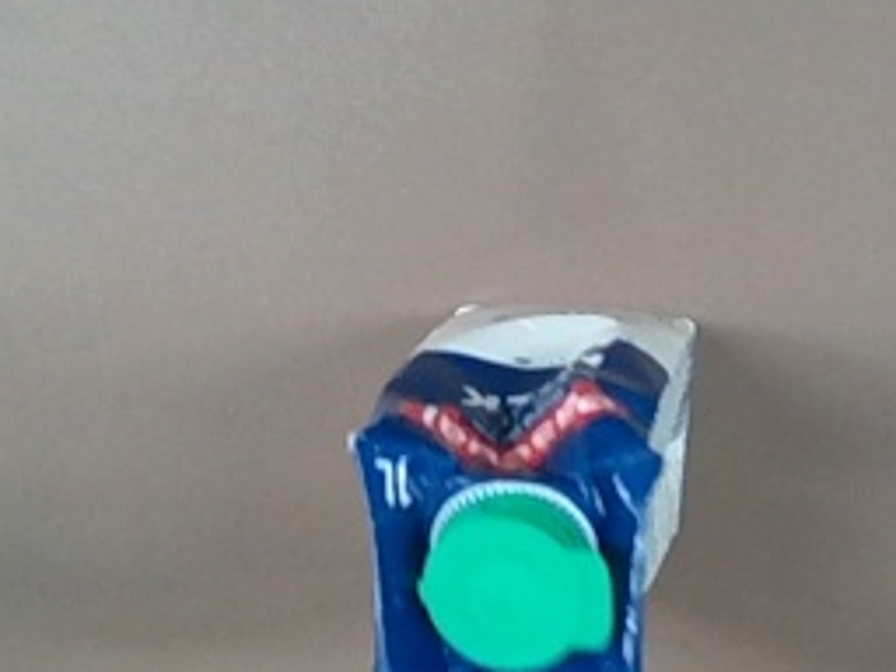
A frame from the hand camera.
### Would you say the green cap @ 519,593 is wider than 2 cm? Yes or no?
Yes

